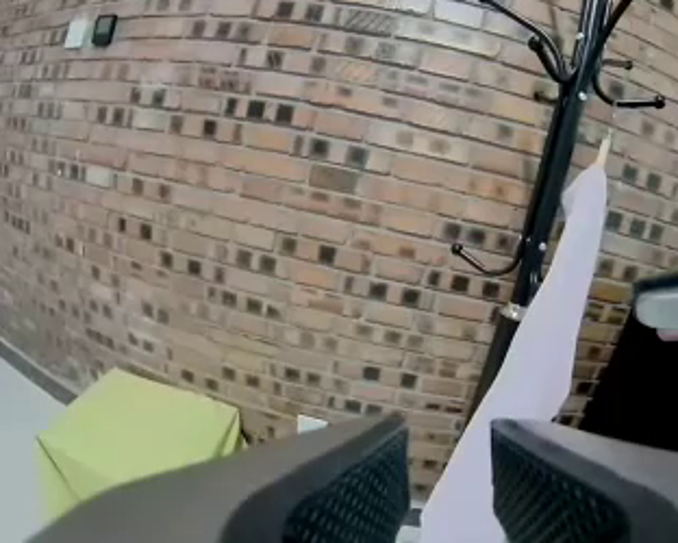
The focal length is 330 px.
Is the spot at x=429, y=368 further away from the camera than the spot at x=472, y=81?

Yep.

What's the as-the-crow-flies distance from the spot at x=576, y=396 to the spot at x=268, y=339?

Looks like 1048 mm.

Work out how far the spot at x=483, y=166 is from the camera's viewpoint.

Looks like 736 mm.

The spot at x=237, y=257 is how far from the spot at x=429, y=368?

roughly 643 mm

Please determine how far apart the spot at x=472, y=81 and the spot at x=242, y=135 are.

614 mm or so.

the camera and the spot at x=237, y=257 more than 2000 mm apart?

Nope.

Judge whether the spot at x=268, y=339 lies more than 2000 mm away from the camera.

Nope.

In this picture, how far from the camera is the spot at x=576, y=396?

The depth is 912 mm.

